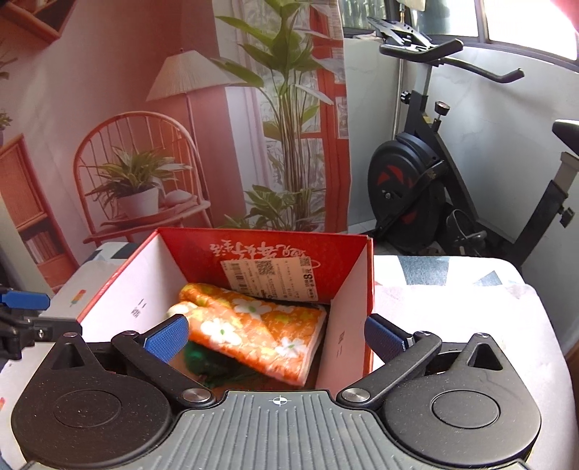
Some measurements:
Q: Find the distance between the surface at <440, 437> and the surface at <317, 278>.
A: The surface at <440, 437> and the surface at <317, 278> are 0.319 m apart.
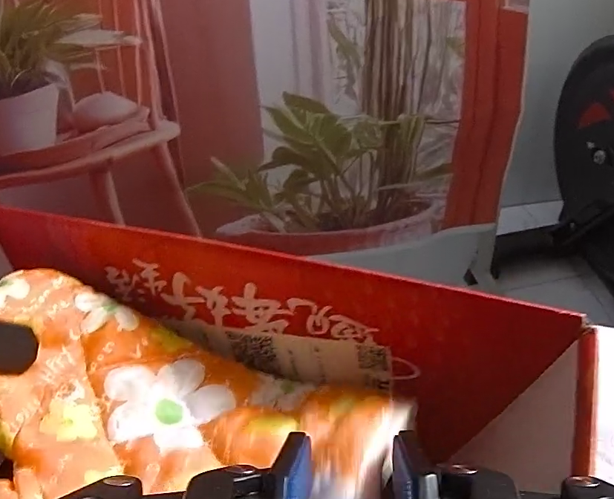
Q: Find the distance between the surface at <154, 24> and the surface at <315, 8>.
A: The surface at <154, 24> and the surface at <315, 8> are 0.204 m apart.
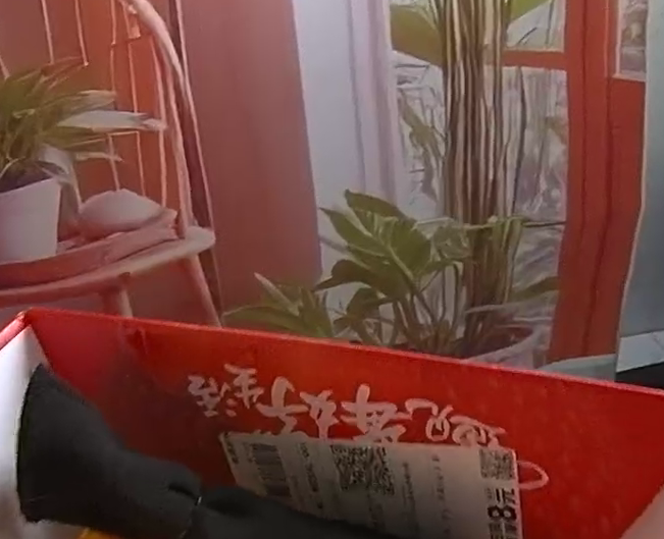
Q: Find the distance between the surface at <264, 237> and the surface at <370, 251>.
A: The surface at <264, 237> and the surface at <370, 251> are 0.119 m apart.
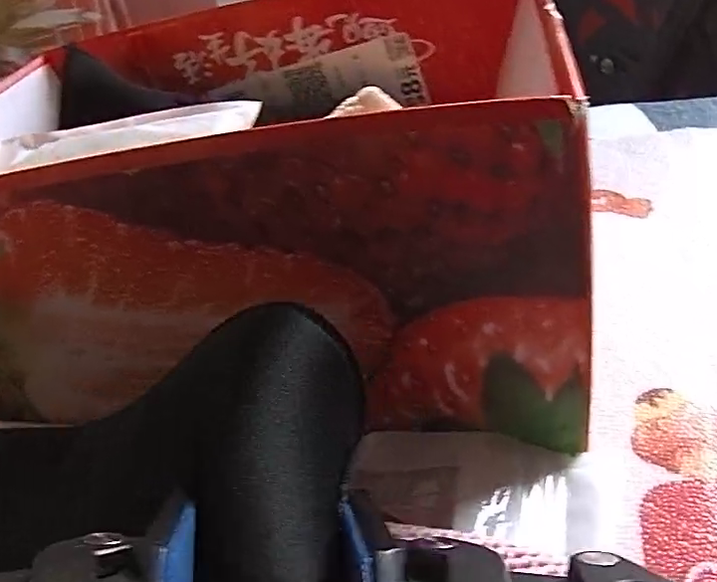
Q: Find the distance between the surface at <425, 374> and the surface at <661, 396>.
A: The surface at <425, 374> and the surface at <661, 396> are 0.101 m apart.
